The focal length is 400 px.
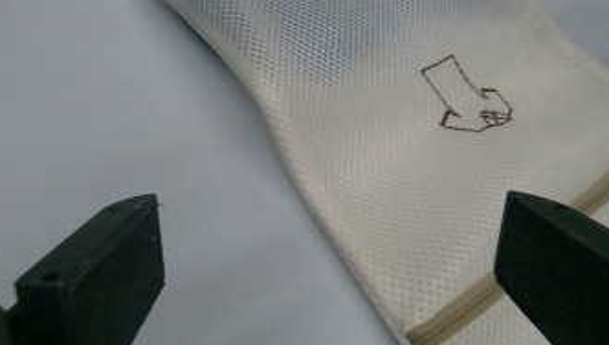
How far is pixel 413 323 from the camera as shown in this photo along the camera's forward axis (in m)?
0.17

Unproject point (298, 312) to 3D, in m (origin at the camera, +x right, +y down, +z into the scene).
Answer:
(-0.003, 0.061, 0.170)

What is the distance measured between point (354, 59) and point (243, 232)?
132 mm

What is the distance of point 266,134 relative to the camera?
22.9cm

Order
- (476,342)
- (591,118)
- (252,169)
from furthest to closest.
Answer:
(591,118), (252,169), (476,342)

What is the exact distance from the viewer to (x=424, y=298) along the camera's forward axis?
17.9 cm

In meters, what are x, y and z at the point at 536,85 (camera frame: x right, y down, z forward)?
(0.170, -0.064, 0.300)

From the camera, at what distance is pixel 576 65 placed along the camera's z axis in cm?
32.7

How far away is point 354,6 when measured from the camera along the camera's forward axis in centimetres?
26.6

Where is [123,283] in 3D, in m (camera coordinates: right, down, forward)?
(-0.036, 0.022, 0.076)

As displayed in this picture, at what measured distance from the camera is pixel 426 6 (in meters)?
0.30

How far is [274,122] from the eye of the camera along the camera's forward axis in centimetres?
20.7

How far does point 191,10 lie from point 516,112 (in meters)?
0.22

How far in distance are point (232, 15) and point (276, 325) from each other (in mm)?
170

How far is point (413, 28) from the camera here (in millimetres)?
285

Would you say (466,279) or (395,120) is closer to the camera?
(466,279)

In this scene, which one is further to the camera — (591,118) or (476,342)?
(591,118)

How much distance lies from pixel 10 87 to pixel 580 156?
0.34 meters

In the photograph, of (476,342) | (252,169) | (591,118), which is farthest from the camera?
(591,118)

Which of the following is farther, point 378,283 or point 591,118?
point 591,118

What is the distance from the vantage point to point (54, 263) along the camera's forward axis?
0.06m

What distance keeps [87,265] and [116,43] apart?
0.23 m

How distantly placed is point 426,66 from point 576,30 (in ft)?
0.63
